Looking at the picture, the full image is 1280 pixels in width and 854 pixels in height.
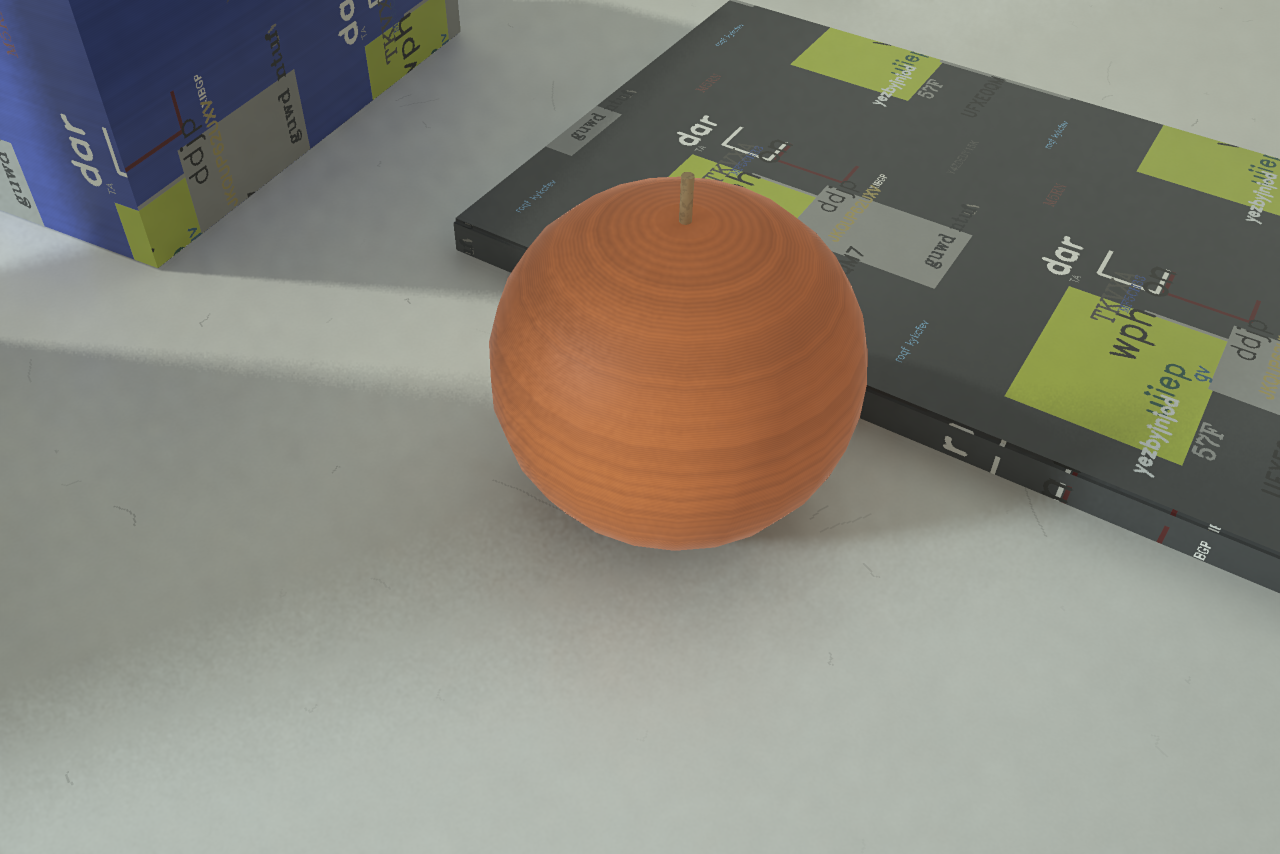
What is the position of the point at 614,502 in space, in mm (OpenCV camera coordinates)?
(-5, 15, 231)

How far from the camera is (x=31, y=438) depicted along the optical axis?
11.30 inches

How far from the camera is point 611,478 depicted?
226 millimetres

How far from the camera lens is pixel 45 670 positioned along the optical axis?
0.242m

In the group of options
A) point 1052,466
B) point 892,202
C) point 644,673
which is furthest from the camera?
point 892,202

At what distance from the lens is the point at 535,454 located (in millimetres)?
235

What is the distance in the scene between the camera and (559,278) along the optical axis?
22.8 cm

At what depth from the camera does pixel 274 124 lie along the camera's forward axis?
35.7cm

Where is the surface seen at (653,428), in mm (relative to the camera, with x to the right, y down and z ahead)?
(2, 0, 219)

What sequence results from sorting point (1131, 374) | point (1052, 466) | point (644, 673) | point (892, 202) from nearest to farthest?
1. point (644, 673)
2. point (1052, 466)
3. point (1131, 374)
4. point (892, 202)

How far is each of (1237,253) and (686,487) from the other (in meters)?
0.198

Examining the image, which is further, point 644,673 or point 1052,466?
point 1052,466

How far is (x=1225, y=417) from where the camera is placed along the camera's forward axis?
285 mm

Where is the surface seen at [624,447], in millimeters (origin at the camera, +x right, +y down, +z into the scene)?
(-3, 4, 222)

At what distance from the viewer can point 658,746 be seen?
0.763ft

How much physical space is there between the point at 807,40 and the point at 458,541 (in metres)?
0.236

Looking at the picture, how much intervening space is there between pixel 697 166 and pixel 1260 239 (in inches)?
6.29

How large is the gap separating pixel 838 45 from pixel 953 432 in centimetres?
18.3

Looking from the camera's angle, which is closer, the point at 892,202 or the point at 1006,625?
the point at 1006,625

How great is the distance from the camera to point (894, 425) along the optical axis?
292 mm

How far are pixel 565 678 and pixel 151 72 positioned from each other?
0.625 feet

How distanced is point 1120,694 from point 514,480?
13.8 cm
